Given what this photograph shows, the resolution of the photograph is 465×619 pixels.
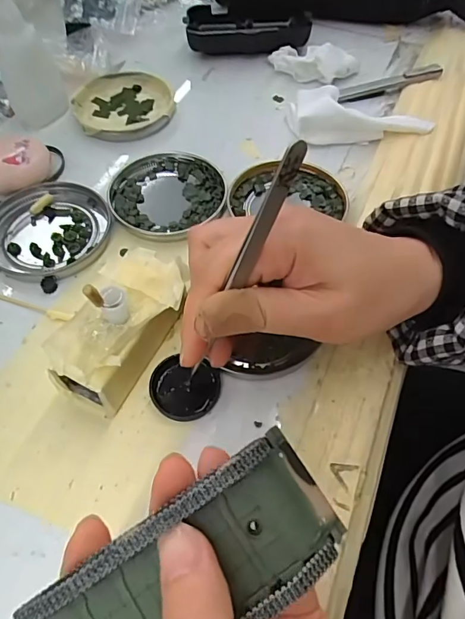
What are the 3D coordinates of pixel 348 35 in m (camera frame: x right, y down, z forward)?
(0.114, -0.268, 0.449)

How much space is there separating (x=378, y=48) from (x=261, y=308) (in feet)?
1.18

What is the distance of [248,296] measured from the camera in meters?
0.20

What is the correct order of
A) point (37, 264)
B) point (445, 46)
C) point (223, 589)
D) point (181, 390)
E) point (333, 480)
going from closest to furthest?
point (223, 589), point (333, 480), point (181, 390), point (37, 264), point (445, 46)

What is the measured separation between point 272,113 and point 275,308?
0.24 metres

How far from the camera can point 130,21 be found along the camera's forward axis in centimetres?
43.6

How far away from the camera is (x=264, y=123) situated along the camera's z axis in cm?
37.6

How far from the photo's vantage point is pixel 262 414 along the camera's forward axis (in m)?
0.24

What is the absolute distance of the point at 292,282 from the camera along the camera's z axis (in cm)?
20.8

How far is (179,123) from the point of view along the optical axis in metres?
0.37

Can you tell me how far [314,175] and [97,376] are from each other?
0.685 feet

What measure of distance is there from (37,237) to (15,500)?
0.536ft

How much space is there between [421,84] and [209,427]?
338 millimetres

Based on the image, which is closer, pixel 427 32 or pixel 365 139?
pixel 365 139

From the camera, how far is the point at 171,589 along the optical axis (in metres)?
0.13

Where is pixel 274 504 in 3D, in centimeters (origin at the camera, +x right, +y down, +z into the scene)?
(1.3, 6.3, 14.8)

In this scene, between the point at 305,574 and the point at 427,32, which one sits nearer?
the point at 305,574

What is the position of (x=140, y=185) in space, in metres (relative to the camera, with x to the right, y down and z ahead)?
(-0.066, -0.088, 0.327)

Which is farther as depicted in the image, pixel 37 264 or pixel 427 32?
pixel 427 32

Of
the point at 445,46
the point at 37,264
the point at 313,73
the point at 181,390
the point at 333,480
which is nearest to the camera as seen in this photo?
the point at 333,480

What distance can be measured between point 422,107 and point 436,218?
0.18m

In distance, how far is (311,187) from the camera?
1.057ft

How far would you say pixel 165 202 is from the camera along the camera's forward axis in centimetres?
32.0
